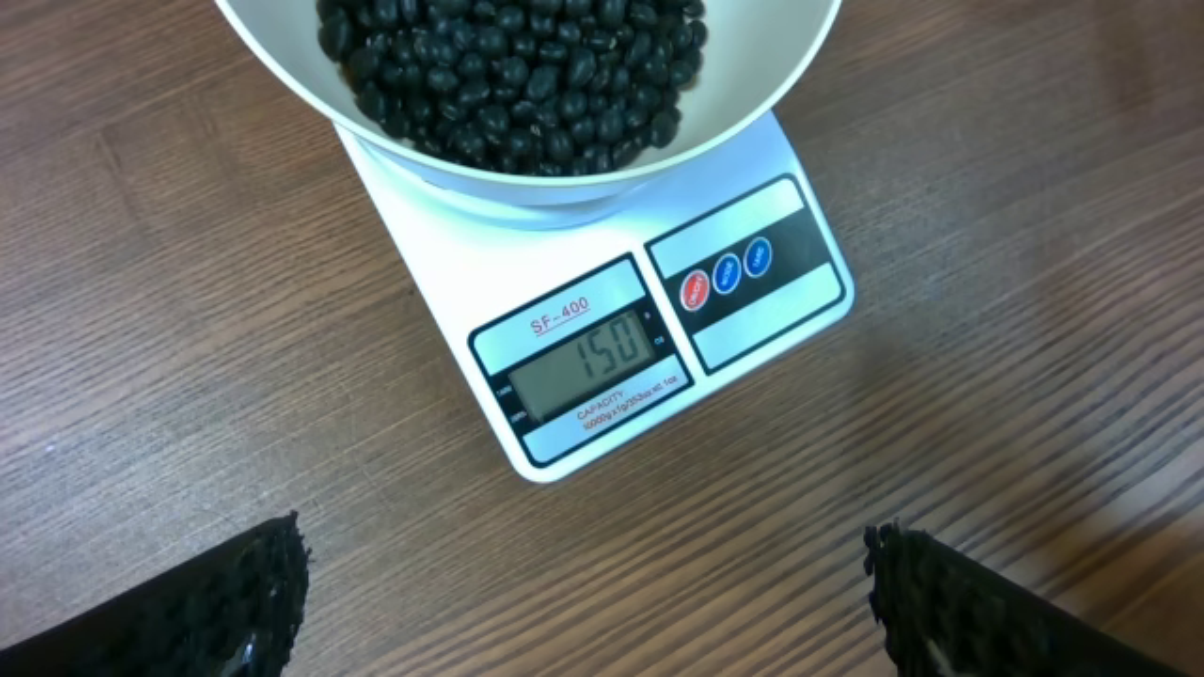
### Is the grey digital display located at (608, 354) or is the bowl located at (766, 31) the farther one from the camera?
The grey digital display, it's more distant.

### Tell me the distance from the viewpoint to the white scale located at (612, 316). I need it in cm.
About 22.5 centimeters.

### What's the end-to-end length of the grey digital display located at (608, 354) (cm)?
Roughly 5.1 centimeters at its longest.

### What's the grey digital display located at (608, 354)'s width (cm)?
1.9 centimeters wide.

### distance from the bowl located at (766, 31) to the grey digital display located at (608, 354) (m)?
~0.117 meters

